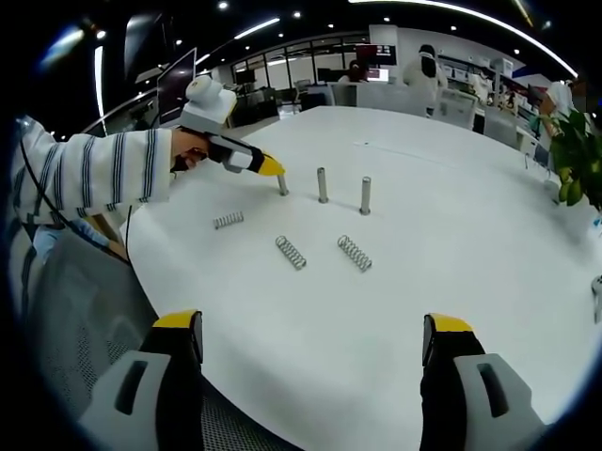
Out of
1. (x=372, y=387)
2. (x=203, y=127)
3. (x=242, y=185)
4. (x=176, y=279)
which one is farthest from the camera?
(x=242, y=185)

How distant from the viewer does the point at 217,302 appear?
20.9 cm

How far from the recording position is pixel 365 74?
1.481 m

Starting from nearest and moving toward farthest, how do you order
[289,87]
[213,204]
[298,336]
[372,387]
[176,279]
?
[372,387], [298,336], [176,279], [213,204], [289,87]

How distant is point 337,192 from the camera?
341mm

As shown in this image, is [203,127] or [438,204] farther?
[438,204]

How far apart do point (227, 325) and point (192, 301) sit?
6.5 cm

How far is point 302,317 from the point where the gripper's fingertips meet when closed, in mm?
70

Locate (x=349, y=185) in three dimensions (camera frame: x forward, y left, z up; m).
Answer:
(0.354, -0.074, 0.081)

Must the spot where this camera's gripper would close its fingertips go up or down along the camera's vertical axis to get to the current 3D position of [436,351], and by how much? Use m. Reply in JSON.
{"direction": "up", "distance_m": 0.018}

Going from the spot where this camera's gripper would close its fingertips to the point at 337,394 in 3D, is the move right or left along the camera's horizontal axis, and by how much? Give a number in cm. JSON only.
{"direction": "right", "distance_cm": 2.0}

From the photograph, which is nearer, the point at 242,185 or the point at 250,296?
the point at 250,296

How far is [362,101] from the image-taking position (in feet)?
3.544

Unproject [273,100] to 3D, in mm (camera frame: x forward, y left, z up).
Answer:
(4380, 946, 3407)

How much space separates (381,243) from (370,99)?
1.227 metres

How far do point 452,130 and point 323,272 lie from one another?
919 mm

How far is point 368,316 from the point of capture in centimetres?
18.1

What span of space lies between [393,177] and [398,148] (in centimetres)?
17.4

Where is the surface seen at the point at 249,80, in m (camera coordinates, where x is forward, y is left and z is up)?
(3.837, 1.507, 3.783)

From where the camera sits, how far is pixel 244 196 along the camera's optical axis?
1.210 ft

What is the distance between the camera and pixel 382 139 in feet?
1.733

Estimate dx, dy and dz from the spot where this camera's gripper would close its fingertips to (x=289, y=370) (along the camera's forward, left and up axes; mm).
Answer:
(24, 22, -68)

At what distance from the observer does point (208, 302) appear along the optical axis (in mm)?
209

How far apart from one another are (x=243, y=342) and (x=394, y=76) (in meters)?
3.421

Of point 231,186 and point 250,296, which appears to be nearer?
point 250,296

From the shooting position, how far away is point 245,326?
185mm
